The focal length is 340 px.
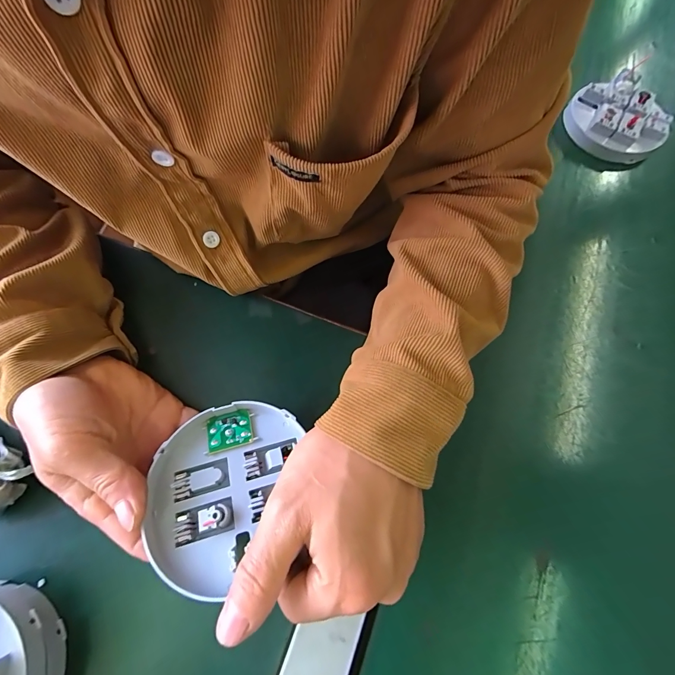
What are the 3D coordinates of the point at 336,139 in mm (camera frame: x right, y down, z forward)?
(-1, -117, 197)

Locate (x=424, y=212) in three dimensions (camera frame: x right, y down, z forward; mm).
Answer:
(64, -91, 247)

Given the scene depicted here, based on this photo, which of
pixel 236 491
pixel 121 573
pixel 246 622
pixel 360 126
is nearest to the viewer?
pixel 246 622

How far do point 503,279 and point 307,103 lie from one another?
0.521 feet

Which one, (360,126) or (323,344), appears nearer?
(360,126)

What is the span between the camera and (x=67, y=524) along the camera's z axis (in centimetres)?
24.7

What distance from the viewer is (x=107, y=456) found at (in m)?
0.194

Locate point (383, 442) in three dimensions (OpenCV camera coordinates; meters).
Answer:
(0.025, 0.056, 0.182)

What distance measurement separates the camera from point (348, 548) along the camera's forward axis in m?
0.163

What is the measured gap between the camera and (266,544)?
167mm

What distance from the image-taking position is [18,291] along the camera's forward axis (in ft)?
0.730

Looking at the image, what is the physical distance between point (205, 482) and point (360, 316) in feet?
0.610

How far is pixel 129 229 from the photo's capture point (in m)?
0.242

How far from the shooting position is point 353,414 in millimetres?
187

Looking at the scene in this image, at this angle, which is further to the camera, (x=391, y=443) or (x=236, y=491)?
(x=236, y=491)

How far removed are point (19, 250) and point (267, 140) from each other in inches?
8.66

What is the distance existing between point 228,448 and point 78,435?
84 millimetres

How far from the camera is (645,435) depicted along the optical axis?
0.722 m

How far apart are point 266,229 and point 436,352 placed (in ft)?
0.518

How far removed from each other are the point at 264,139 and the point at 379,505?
0.655 feet

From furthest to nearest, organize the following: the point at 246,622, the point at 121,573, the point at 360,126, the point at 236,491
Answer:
1. the point at 121,573
2. the point at 236,491
3. the point at 360,126
4. the point at 246,622

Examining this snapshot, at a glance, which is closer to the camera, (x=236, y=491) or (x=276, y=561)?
(x=276, y=561)

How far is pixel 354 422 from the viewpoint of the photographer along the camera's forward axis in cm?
18.5
